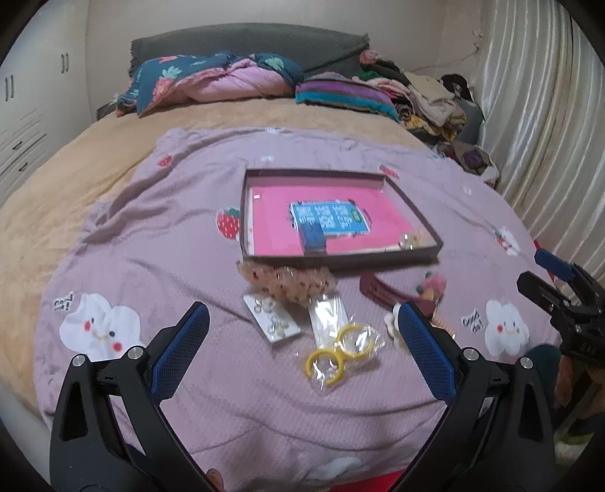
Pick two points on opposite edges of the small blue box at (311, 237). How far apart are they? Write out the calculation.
Real size ≈ 3.5 cm
Edges: (299, 239), (325, 236)
Size in pixels = √((325 − 299)² + (239 − 236)²) = 26 px
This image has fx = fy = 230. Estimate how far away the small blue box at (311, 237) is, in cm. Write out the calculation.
Depth = focal length × real size ÷ size in pixels = 230 × 3.5 ÷ 26 = 31.0 cm
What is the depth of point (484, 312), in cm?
27.8
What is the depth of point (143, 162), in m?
0.490
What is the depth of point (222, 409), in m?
0.173
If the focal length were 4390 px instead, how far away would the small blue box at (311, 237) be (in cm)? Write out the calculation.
Depth = focal length × real size ÷ size in pixels = 4390 × 3.5 ÷ 26 = 591.0 cm
